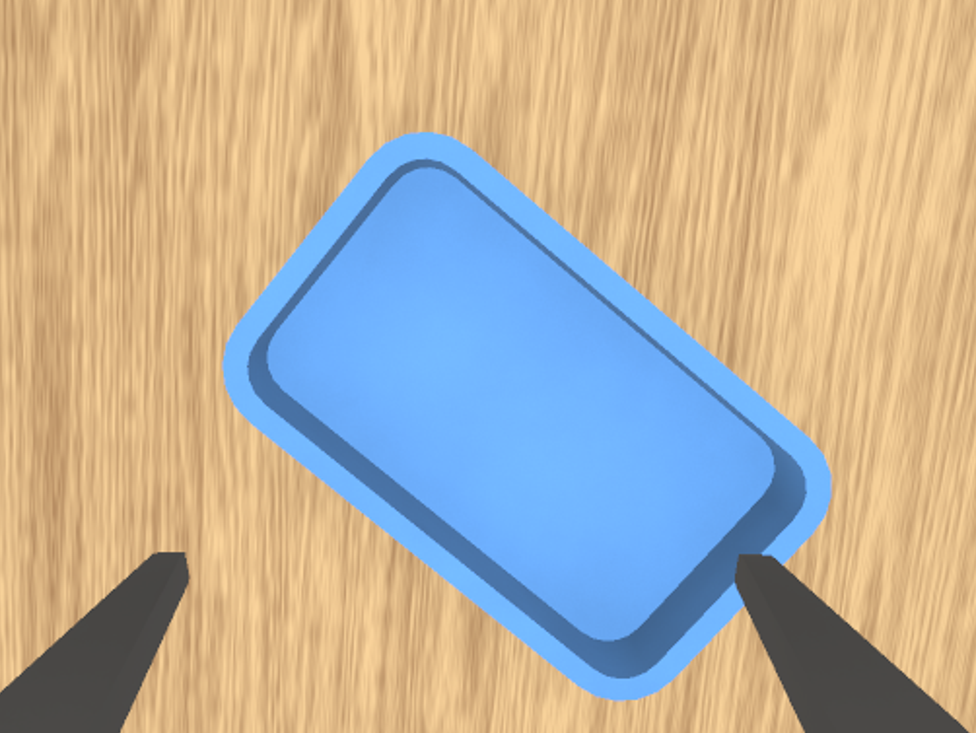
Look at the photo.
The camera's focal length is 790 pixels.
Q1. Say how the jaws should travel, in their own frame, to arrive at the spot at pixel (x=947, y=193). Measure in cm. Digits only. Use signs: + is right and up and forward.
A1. +15.4, +4.8, +12.7

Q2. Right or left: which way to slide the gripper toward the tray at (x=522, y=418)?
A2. right

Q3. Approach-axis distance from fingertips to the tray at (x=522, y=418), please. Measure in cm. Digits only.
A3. 10.5

